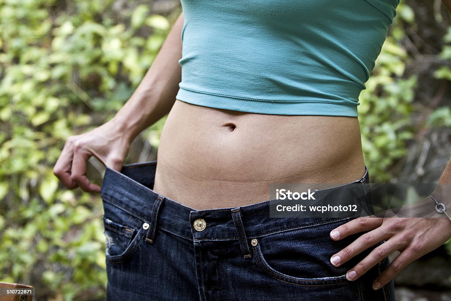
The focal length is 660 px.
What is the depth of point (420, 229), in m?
0.87
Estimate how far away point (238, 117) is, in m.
0.91
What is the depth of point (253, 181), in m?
0.90
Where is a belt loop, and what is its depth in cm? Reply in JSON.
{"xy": [241, 232], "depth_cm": 87.9}
